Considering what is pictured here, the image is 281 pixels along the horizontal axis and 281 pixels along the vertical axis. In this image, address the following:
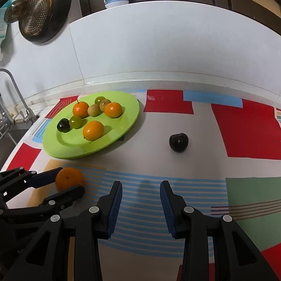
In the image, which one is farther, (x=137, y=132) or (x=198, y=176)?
(x=137, y=132)

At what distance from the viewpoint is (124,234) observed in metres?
0.12

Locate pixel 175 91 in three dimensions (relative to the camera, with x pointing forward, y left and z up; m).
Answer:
(0.298, -0.084, 0.120)

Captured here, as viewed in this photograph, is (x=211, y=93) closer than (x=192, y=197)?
No

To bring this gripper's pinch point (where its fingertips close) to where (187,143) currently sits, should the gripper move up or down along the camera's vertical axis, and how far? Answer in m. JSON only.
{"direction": "up", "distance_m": 0.040}

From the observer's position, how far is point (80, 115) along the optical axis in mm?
268

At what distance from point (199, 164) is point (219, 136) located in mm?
77

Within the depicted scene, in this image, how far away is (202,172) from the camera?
0.16m

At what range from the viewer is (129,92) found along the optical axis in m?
0.32

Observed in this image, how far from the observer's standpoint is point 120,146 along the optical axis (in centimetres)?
21.4

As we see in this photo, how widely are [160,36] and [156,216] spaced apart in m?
0.33

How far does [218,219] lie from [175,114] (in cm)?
22.2

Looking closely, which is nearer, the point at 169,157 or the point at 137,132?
the point at 169,157

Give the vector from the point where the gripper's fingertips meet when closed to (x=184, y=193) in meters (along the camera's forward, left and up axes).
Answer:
(0.020, -0.053, -0.019)

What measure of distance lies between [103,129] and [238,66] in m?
0.34

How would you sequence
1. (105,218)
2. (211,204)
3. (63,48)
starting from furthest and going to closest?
(63,48), (211,204), (105,218)

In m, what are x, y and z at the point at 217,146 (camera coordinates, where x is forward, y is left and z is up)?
(0.190, -0.125, -0.009)

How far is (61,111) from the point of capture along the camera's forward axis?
302 mm

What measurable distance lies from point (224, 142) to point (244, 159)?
47mm

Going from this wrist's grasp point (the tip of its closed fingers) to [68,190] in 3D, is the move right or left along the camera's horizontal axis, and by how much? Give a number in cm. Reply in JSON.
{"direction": "left", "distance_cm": 8.1}

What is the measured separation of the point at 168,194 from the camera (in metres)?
0.09

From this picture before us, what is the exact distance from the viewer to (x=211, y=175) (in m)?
0.16

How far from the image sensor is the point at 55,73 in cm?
33.3

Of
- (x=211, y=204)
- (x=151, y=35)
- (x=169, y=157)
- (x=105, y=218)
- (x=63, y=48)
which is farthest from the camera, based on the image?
(x=63, y=48)

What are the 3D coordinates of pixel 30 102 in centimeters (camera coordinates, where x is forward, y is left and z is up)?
(41.8, 47.7, 17.8)

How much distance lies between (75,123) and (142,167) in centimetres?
16.7

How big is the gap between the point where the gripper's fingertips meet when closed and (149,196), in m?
0.03
